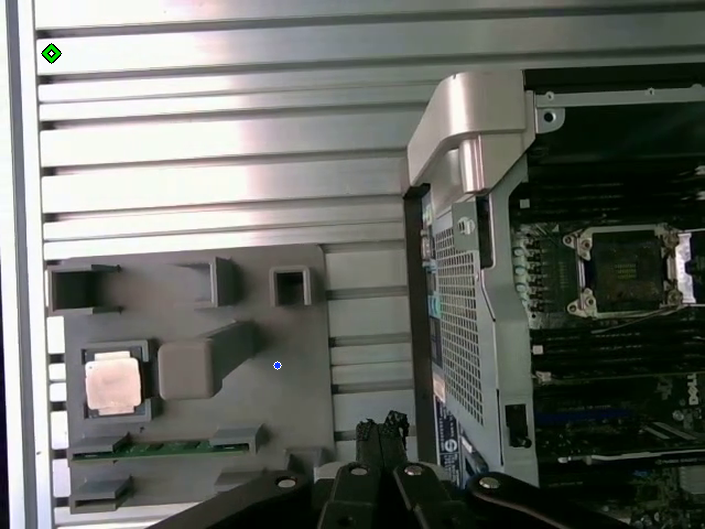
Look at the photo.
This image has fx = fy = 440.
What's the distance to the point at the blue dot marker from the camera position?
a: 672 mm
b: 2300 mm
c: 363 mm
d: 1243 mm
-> c
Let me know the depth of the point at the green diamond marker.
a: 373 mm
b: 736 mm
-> a
